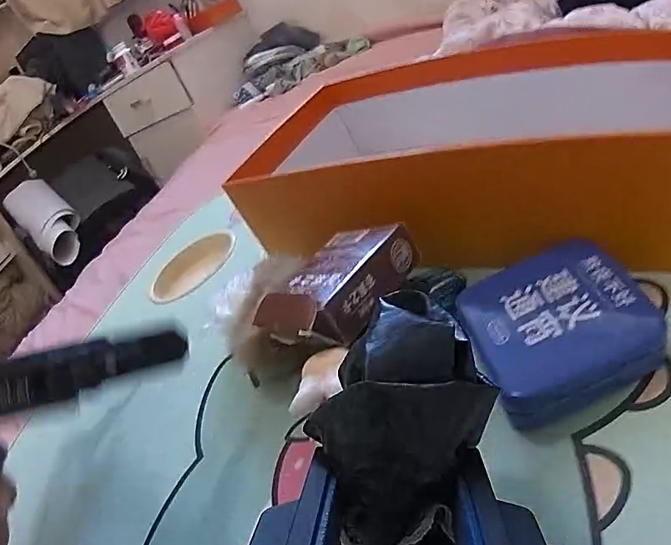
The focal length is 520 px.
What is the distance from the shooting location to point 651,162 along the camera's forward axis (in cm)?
15.2

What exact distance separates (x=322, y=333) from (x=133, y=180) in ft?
5.811

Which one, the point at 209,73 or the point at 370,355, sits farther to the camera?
the point at 209,73

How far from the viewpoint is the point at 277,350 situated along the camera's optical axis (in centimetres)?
22.7

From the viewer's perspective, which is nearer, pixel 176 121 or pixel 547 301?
pixel 547 301

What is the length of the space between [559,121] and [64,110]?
202.8cm

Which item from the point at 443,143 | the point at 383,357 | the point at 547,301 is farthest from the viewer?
the point at 443,143

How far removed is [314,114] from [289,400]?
0.200 metres

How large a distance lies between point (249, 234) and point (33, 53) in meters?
2.065

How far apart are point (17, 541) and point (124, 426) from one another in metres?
0.108

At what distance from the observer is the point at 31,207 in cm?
159.7

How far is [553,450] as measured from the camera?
5.83 inches

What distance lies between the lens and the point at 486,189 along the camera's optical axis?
0.197 meters

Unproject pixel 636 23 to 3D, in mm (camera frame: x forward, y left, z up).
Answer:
(538, -381, 346)

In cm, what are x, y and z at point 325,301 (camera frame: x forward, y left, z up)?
(18.0, 0.3, -1.0)

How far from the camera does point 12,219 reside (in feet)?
5.514

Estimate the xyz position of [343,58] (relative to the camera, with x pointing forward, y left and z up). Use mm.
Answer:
(1475, -12, 653)

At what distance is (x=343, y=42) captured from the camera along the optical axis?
151.9 centimetres

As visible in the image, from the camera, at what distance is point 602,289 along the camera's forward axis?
163mm

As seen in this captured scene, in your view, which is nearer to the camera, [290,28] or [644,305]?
[644,305]

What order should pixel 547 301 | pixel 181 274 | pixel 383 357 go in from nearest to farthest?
pixel 383 357
pixel 547 301
pixel 181 274

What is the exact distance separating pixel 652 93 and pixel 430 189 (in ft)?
0.497

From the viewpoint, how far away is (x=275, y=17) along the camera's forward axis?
156.7cm
